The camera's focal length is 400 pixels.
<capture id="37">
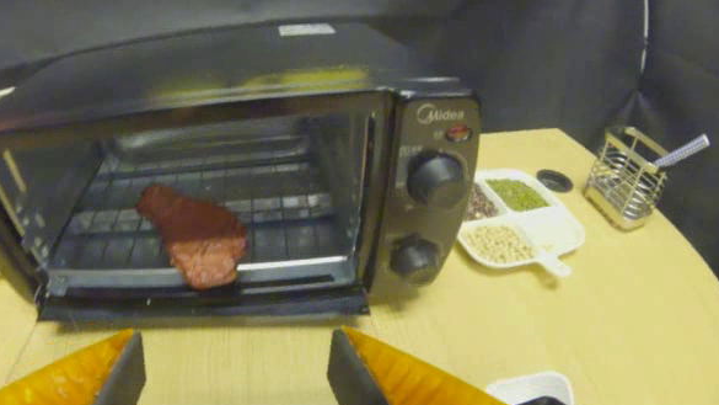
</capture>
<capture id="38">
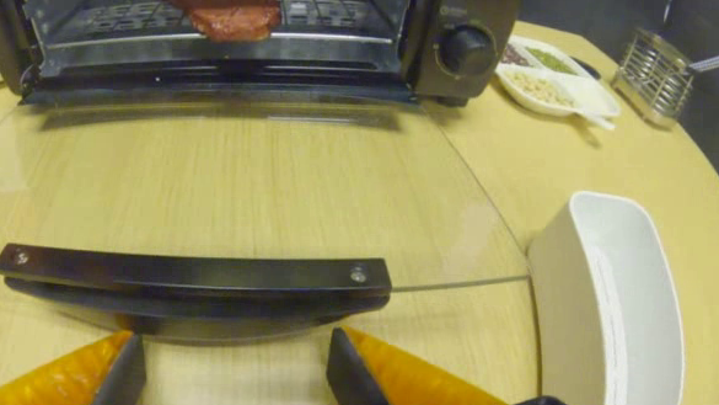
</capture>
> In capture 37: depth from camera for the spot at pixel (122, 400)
0.097 m.
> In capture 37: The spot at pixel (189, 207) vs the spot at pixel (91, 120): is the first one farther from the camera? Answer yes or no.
Yes
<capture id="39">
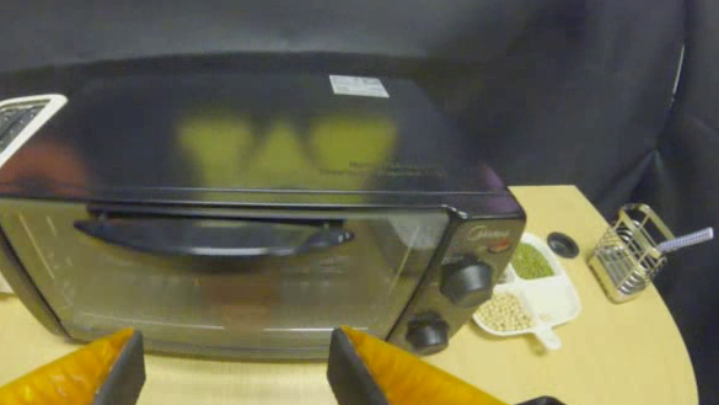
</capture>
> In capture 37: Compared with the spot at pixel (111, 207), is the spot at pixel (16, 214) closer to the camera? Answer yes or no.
Yes
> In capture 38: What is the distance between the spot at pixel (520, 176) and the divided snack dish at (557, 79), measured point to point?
Approximately 0.187 m.
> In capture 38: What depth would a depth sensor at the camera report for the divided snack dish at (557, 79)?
The divided snack dish at (557, 79) sits about 0.359 m away.
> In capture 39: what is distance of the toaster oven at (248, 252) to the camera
Maybe 0.188 m.
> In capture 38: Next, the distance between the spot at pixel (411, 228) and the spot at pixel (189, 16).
Estimated: 0.198 m.
